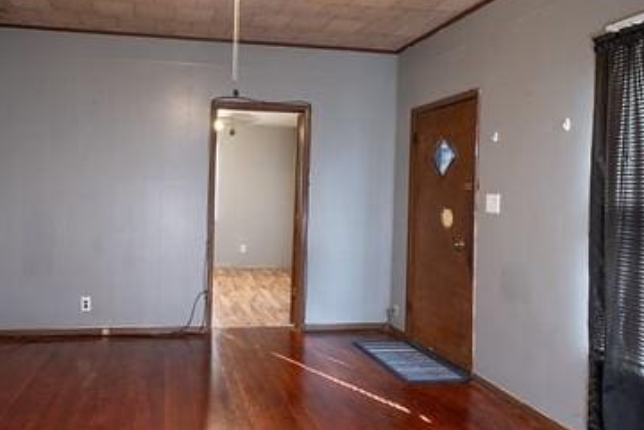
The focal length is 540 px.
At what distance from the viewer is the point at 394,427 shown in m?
3.04

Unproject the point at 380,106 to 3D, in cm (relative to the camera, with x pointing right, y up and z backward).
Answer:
(52, 100, -503)

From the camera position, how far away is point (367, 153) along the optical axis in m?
5.02

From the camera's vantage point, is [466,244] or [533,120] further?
[466,244]

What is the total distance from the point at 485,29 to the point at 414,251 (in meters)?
1.85

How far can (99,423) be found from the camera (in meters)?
2.75

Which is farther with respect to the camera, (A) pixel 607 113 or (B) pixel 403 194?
(B) pixel 403 194

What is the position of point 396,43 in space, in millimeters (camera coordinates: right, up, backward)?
(628, 1492, -4749)

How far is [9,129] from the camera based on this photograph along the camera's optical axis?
4.05 meters

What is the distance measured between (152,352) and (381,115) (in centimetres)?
288

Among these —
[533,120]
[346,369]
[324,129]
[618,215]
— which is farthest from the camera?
[324,129]

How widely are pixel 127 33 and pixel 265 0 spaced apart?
139 cm

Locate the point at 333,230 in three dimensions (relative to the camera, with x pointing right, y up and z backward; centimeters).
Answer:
(9, -13, -496)

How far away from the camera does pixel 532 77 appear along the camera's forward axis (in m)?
3.33

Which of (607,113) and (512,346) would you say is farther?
(512,346)

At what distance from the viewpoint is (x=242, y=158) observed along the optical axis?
8.65 meters

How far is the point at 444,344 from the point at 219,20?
9.81ft

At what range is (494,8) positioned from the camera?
3.68 metres

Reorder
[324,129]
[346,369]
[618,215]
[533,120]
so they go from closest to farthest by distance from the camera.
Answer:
[618,215]
[533,120]
[346,369]
[324,129]

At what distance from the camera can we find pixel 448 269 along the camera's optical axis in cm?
420

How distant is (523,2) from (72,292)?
392cm

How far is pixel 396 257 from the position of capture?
503 cm

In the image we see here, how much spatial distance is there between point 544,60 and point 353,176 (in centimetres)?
208
